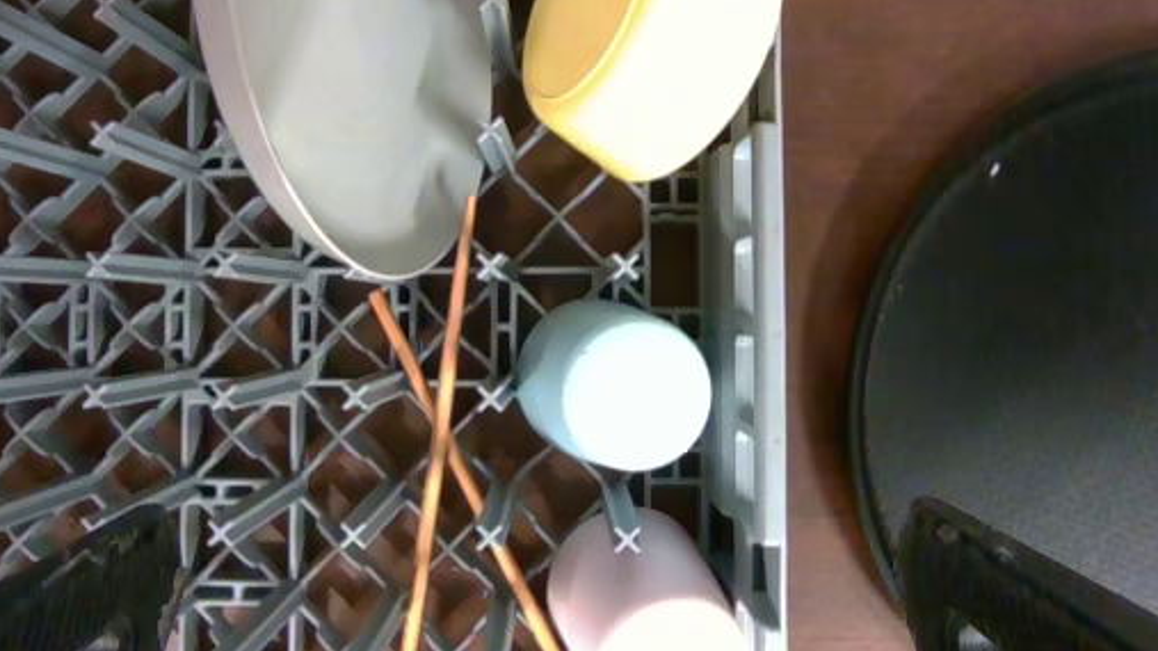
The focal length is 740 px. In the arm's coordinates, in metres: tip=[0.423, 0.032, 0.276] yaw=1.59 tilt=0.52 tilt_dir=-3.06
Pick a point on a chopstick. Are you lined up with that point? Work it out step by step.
Chopstick: pixel (508, 565)
Where the gripper would land: (557, 405)
Offset right in the image ≈ -0.023 m
Offset up in the image ≈ -0.080 m
Image right, in the arm's axes = (cos(yaw), sin(yaw)) = (cos(1.59), sin(1.59)) = (-0.019, 1.000)
Image up, in the arm's axes = (-sin(yaw), cos(yaw)) = (-1.000, -0.019)
Move = offset right × image right + offset up × image up = -0.023 × (-0.019, 1.000) + (-0.080) × (-1.000, -0.019) = (0.080, -0.021) m
Goal = tip + move = (0.423, 0.032) + (0.080, -0.021) = (0.503, 0.011) m
Distance to move = √(0.080² + (-0.021)²) = 0.083 m
Lined up (within 0.02 m)? 0.083 ≥ 0.02, so no
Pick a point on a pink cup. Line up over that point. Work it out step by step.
Pink cup: pixel (640, 608)
Where the gripper would land: (557, 405)
Offset right in the image ≈ 0.031 m
Offset up in the image ≈ -0.075 m
Image right, in the arm's axes = (cos(yaw), sin(yaw)) = (cos(1.59), sin(1.59)) = (-0.019, 1.000)
Image up, in the arm's axes = (-sin(yaw), cos(yaw)) = (-1.000, -0.019)
Move = offset right × image right + offset up × image up = 0.031 × (-0.019, 1.000) + (-0.075) × (-1.000, -0.019) = (0.074, 0.032) m
Goal = tip + move = (0.423, 0.032) + (0.074, 0.032) = (0.497, 0.064) m
Distance to move = √(0.074² + 0.032²) = 0.081 m
Lined up before the move (within 0.02 m)? 0.081 ≥ 0.02, so no
